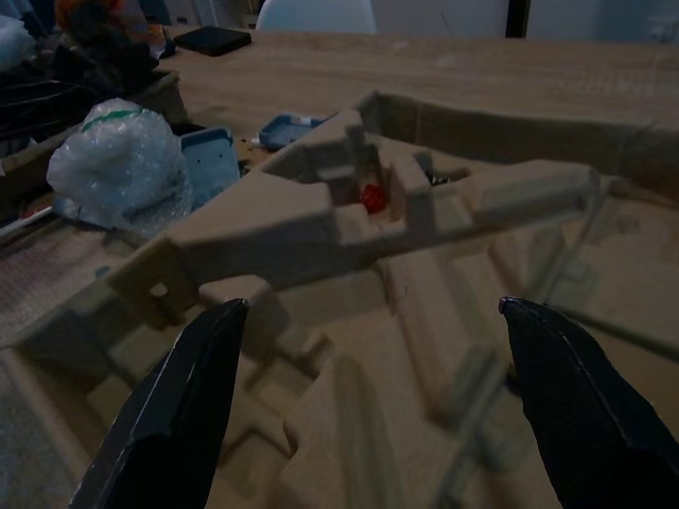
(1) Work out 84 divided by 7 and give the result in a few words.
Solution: It is twelve.
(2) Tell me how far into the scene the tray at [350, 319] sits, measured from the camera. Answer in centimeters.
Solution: 21.2
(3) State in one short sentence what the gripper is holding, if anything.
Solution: The gripper isn't holding anything; its dark fingers are apart with nothing between their tips.
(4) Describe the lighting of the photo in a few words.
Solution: Dim, with a dark and murky look.
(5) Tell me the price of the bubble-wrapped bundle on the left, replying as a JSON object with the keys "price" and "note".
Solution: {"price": null, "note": "The price can't be told from the photo."}
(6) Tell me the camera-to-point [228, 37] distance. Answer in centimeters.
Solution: 74.1
